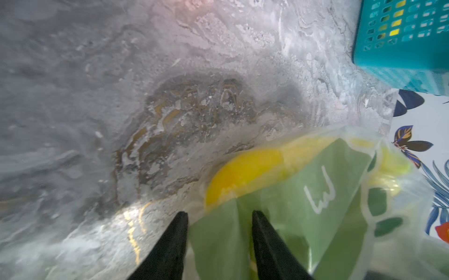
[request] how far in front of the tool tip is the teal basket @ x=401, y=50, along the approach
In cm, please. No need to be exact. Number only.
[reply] 16
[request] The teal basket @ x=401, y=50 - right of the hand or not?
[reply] Yep
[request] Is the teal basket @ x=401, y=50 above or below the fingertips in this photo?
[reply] Above
